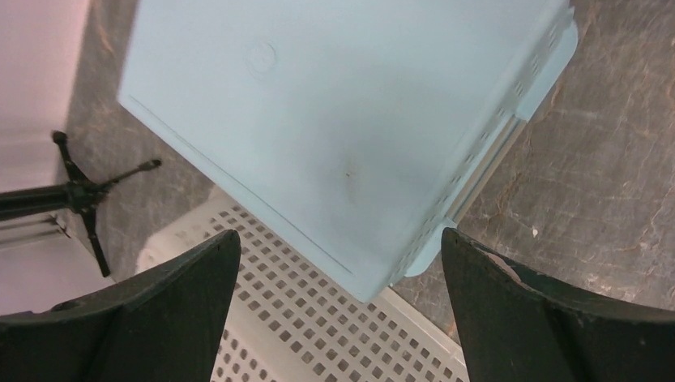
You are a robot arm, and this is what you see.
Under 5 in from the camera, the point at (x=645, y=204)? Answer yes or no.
no
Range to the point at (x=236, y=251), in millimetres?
143 mm
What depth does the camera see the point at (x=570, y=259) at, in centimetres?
22.6 cm
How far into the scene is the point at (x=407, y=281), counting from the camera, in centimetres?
28.2 cm
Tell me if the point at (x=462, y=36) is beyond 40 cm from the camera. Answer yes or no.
no
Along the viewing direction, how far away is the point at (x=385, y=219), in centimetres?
19.1 cm
